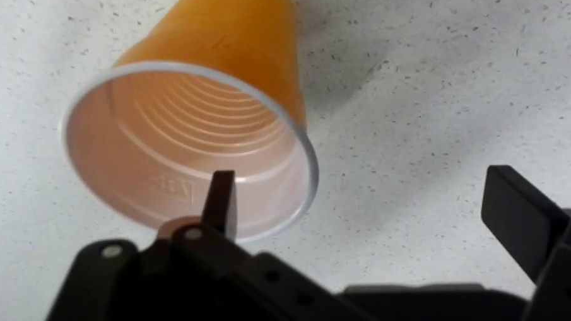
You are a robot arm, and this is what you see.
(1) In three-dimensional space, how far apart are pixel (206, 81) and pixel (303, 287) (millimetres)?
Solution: 164 mm.
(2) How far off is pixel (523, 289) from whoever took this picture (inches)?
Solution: 16.2 in.
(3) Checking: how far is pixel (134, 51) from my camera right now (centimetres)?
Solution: 14.5 cm.
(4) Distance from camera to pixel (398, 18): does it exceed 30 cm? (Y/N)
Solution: N.
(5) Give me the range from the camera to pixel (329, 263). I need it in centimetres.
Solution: 41.4 cm.
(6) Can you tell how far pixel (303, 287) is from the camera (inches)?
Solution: 3.4 in.
